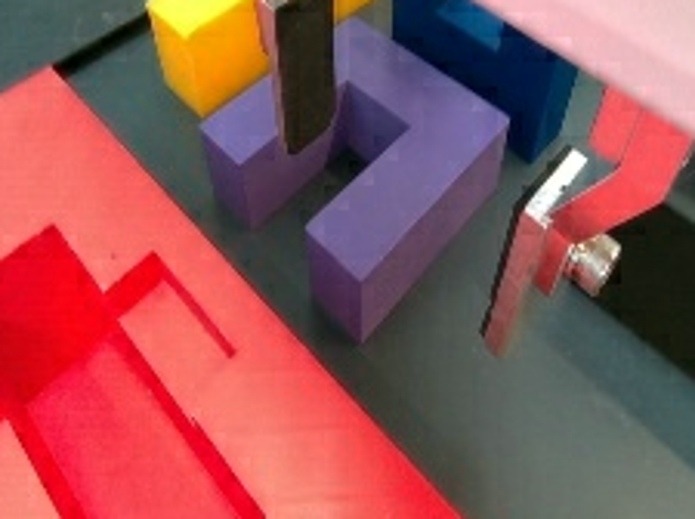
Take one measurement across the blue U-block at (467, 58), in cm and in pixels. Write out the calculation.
True size ≈ 10.1 cm
Opposite edges: (394, 10), (561, 121)
Size in pixels = √((561 - 394)² + (121 - 10)²) = 201 px
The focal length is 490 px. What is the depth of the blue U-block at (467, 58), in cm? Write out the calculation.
Distance = focal length × true size / size in pixels = 490 × 10.1 / 201 = 24.6 cm
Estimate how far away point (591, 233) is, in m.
0.102
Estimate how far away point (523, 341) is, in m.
0.198
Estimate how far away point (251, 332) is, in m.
0.133
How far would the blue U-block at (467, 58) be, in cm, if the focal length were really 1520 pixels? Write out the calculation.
Distance = focal length × true size / size in pixels = 1520 × 10.1 / 201 = 76.4 cm
